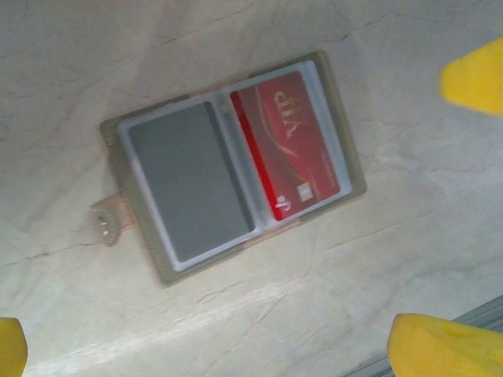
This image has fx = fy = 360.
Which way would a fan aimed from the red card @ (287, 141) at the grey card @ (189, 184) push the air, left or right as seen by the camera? Left.
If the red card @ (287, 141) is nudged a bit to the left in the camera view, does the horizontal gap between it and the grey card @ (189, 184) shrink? Yes.
